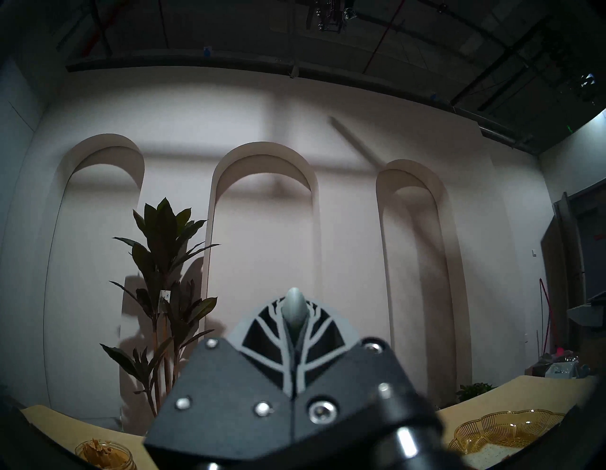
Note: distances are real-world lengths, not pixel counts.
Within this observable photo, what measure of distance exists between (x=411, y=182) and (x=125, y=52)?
3.074 metres

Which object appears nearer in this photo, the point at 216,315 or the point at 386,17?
the point at 216,315

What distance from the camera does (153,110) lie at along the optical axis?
168.6 cm

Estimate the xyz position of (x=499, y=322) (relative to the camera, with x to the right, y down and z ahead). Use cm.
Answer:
(182.6, 80.6, 175.9)

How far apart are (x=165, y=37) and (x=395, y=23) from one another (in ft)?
11.633

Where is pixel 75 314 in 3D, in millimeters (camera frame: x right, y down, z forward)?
(-1579, 581, 1332)

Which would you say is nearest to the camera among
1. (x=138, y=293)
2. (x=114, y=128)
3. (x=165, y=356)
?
(x=165, y=356)

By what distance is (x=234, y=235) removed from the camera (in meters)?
1.743

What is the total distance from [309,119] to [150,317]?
1875 millimetres

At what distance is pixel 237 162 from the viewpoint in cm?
191.0

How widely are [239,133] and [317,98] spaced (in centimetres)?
82.1

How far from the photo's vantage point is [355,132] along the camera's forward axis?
2.002 meters

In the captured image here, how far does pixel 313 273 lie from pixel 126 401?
4.957 ft

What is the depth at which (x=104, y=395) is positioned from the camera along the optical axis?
1.217m

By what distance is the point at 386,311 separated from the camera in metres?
1.607

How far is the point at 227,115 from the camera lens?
5.902ft

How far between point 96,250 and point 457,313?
115.88 inches

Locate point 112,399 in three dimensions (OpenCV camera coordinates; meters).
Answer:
(-1.251, 1.128, 1.218)

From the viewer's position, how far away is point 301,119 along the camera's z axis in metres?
1.927

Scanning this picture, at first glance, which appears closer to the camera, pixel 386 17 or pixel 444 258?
pixel 444 258

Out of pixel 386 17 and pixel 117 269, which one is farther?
pixel 386 17

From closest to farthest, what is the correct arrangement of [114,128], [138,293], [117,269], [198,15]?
[138,293]
[117,269]
[114,128]
[198,15]

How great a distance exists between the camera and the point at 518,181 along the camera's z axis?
105.28 inches
